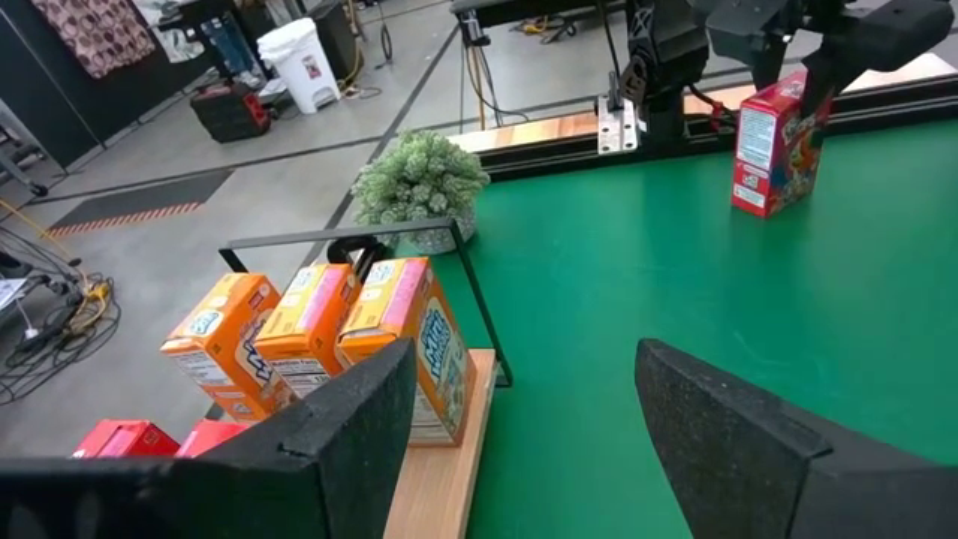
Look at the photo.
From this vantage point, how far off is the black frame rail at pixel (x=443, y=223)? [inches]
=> 12.5
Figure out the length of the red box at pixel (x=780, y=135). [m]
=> 0.133
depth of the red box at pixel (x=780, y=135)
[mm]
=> 435
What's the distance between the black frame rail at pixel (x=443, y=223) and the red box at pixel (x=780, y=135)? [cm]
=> 33.0
